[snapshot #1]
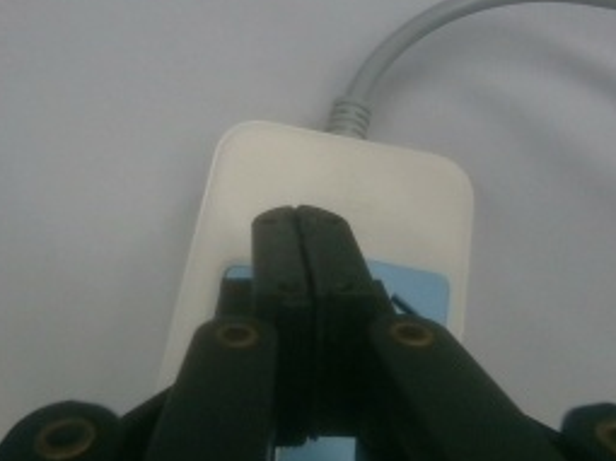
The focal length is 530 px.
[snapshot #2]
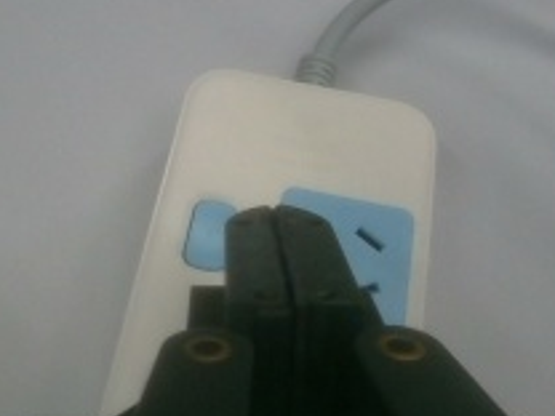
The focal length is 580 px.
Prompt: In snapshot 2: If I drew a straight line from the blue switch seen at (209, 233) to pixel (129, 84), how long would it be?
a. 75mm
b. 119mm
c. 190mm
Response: a

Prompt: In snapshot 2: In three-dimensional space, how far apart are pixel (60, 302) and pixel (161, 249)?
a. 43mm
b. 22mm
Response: a

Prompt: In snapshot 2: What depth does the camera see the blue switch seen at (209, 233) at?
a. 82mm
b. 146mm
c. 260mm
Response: b

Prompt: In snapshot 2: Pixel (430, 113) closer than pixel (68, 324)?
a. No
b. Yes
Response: a

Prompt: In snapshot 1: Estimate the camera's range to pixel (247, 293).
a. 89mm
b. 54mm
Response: a

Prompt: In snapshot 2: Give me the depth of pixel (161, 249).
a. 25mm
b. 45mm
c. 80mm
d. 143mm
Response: d

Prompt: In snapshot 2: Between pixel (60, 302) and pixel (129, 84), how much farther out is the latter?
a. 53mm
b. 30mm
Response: b

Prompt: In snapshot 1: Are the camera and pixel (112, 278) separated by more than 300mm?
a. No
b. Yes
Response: a

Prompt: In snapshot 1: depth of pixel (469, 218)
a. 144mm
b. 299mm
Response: a

